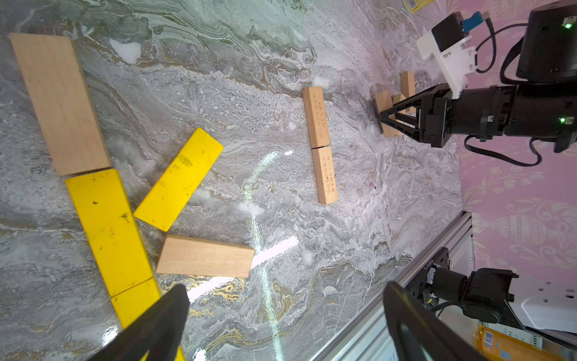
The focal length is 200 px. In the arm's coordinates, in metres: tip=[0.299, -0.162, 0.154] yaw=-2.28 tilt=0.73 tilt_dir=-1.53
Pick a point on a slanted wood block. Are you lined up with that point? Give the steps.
Slanted wood block: at (204, 255)
Going straight down, the gripper lands at: (212, 229)
Gap right in the image ≈ -0.011 m
Gap up in the image ≈ -0.020 m
Image right, in the arm's axes = (cos(yaw), sin(yaw)) = (cos(-2.28), sin(-2.28)) = (-0.651, -0.759)
Image up, in the arm's axes = (-sin(yaw), cos(yaw)) = (0.759, -0.651)
Move = gap right × image right + gap up × image up = -0.011 × (-0.651, -0.759) + (-0.020) × (0.759, -0.651) = (-0.008, 0.021) m
Goal = tip + move = (0.299, -0.162) + (-0.008, 0.021) = (0.291, -0.141) m
Distance to move = √((-0.008)² + 0.021²) = 0.022 m
Lined up (within 0.02 m)? 0.022 ≥ 0.02, so no
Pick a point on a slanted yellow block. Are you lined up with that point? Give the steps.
Slanted yellow block: at (179, 178)
Going straight down, the gripper lands at: (212, 229)
Gap right in the image ≈ -0.032 m
Gap up in the image ≈ 0.050 m
Image right, in the arm's axes = (cos(yaw), sin(yaw)) = (cos(-2.28), sin(-2.28)) = (-0.651, -0.759)
Image up, in the arm's axes = (-sin(yaw), cos(yaw)) = (0.759, -0.651)
Move = gap right × image right + gap up × image up = -0.032 × (-0.651, -0.759) + 0.050 × (0.759, -0.651) = (0.059, -0.008) m
Goal = tip + move = (0.299, -0.162) + (0.059, -0.008) = (0.358, -0.170) m
Distance to move = √(0.059² + (-0.008)²) = 0.060 m
Lined up (within 0.02 m)? 0.060 ≥ 0.02, so no
